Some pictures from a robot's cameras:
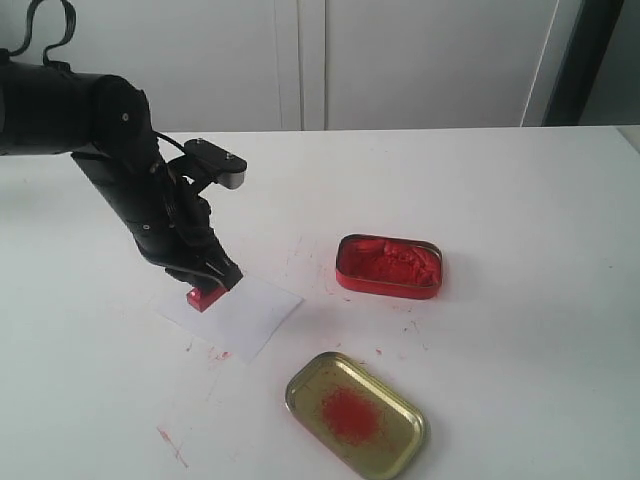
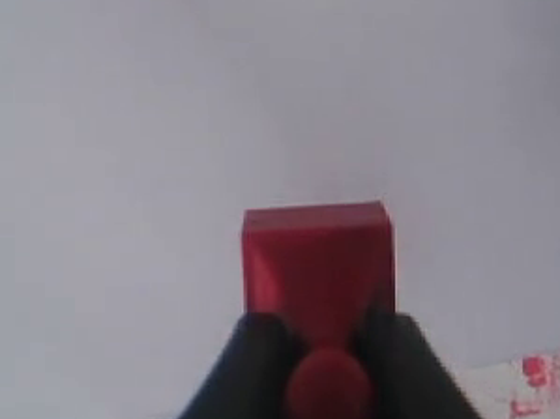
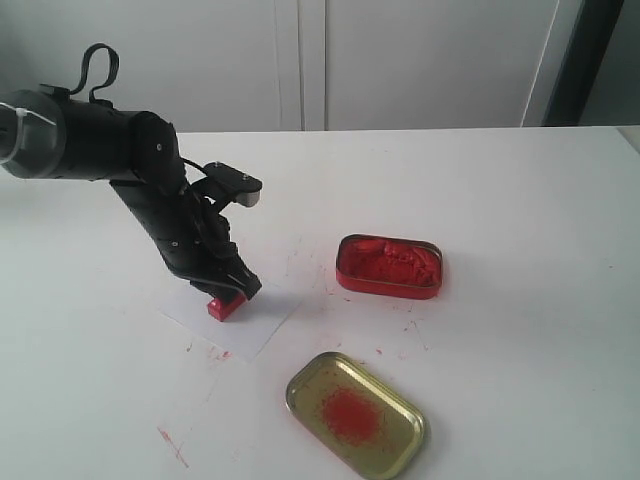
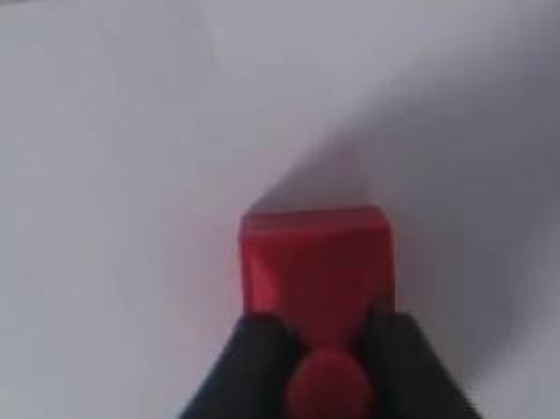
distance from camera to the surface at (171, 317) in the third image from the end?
19cm

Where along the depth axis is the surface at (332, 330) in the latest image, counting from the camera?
11cm

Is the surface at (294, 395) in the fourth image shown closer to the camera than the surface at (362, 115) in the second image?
Yes

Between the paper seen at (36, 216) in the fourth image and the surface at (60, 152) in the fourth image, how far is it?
1cm

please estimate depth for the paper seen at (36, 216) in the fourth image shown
13cm

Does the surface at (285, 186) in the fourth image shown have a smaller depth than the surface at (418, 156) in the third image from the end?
Yes

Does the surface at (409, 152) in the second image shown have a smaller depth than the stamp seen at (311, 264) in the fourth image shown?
No

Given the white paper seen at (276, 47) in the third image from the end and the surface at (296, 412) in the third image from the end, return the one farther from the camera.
The white paper seen at (276, 47) in the third image from the end

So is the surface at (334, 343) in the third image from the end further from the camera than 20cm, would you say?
No

